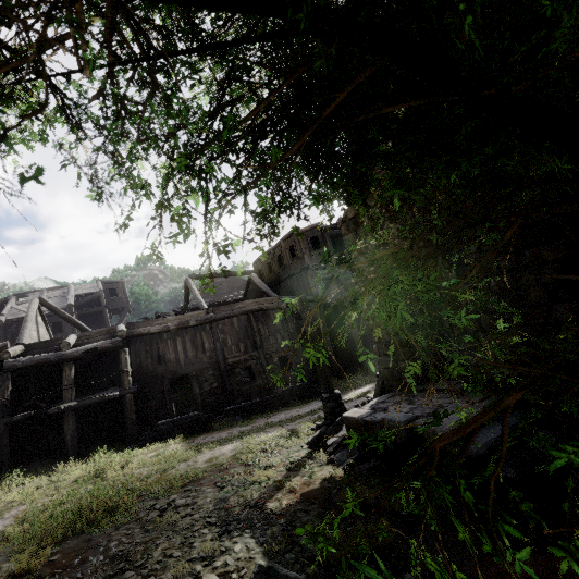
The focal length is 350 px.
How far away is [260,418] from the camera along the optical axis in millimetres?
15305

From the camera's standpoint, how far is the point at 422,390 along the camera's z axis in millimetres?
10303

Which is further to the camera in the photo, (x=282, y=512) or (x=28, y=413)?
(x=28, y=413)

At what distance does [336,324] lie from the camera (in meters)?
26.5

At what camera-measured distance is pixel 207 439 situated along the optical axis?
13582 mm

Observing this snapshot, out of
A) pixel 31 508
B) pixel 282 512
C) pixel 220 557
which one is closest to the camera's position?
pixel 220 557

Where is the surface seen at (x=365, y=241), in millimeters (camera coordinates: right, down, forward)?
(2441, -1587, 11226)

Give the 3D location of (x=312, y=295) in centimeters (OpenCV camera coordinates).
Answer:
(162, 36, 2417)

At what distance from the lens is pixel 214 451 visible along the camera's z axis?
11763 millimetres

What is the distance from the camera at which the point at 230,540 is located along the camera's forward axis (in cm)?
652

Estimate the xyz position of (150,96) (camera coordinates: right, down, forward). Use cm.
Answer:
(-33, -46, 80)

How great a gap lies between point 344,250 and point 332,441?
5.98 m

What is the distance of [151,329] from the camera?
1886cm

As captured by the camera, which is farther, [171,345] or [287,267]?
[287,267]

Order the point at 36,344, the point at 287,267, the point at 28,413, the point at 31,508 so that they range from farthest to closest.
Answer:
1. the point at 287,267
2. the point at 36,344
3. the point at 28,413
4. the point at 31,508

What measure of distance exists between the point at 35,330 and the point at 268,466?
1790cm

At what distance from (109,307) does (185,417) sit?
2182 cm

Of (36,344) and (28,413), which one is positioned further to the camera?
(36,344)

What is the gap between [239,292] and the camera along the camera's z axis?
135 feet

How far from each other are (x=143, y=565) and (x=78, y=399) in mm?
11020

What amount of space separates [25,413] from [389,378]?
558 inches

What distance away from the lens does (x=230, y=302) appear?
2842 centimetres

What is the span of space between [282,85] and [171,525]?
28.3ft
